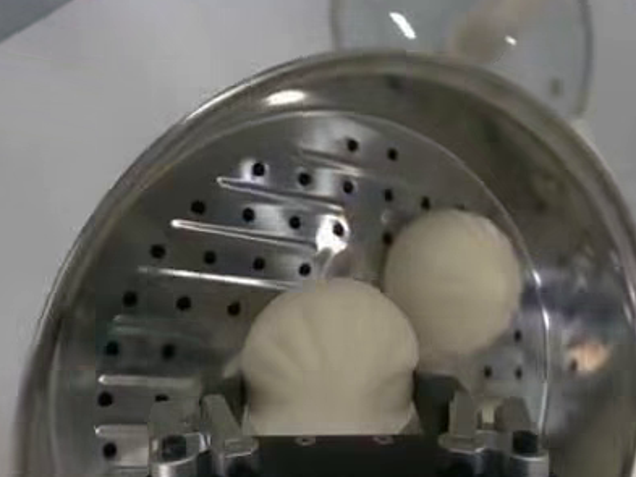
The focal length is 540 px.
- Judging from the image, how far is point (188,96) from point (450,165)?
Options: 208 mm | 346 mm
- 208 mm
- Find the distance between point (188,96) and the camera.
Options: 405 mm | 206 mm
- 405 mm
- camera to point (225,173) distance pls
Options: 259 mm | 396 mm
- 259 mm
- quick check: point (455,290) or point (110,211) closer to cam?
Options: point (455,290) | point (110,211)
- point (110,211)
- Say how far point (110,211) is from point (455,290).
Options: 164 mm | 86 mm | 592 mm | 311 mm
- 164 mm
